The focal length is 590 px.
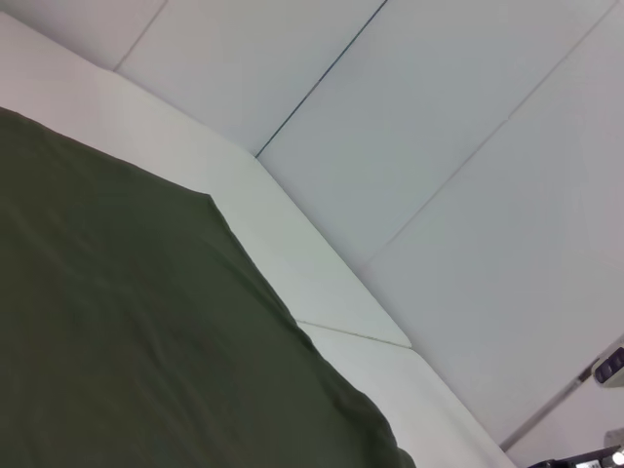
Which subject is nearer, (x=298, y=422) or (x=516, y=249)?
(x=298, y=422)

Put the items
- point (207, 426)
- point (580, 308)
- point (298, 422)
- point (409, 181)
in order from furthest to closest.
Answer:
point (409, 181), point (580, 308), point (298, 422), point (207, 426)

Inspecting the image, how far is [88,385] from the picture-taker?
1.196ft

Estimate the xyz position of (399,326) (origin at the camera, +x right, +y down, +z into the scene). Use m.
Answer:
(0.165, 0.156, 1.049)

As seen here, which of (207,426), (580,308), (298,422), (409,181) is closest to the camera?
(207,426)

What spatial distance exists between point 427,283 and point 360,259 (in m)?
0.142

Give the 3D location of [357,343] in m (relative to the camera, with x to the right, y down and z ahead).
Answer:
(0.071, 0.145, 0.811)

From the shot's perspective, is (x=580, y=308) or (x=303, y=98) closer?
(x=580, y=308)

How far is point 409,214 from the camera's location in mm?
1091

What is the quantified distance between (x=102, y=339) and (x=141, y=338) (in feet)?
0.128

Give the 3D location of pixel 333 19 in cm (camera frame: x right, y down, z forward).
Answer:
(5.5, -42.7, 116.9)

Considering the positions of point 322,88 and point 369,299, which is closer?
point 369,299

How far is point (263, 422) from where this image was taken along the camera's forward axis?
1.544 ft

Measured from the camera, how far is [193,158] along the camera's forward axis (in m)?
0.933

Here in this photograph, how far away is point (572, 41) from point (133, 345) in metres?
0.909

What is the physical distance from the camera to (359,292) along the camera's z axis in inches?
40.53

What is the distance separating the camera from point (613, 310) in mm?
881

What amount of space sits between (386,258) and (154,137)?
18.53 inches

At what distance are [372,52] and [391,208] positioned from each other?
33.4cm

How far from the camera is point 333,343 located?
74.5 cm

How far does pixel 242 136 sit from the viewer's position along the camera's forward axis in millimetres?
1247

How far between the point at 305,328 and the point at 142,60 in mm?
572

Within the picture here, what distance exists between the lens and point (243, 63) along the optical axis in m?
1.124
